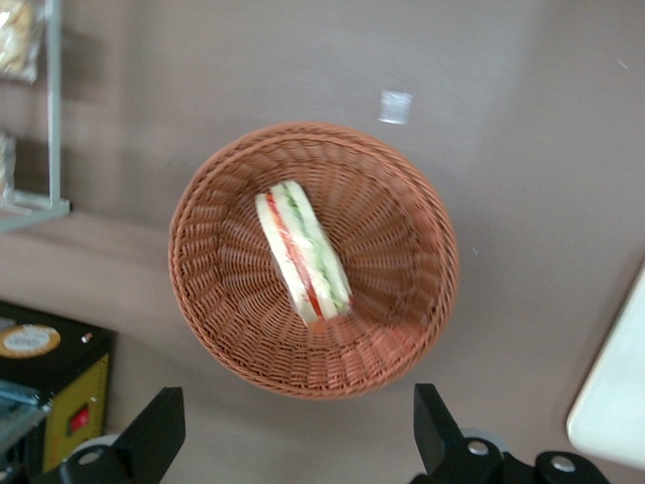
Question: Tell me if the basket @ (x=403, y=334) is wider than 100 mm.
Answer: yes

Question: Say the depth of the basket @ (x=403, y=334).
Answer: 16.7 in

